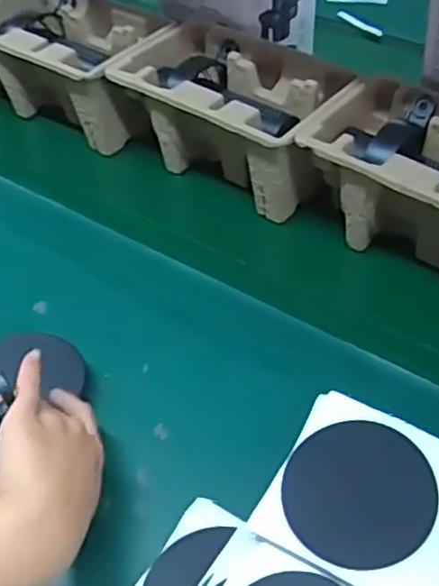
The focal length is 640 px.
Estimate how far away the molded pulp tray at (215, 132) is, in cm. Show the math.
Edges: (105, 74), (311, 155)
Physical size ≈ 23.1 cm
Size in pixels = √((311 − 105)² + (155 − 74)²) = 221 px
Distance from the camera = focal length × physical size / size in pixels = 640 × 23.1 / 221 = 66.9 cm
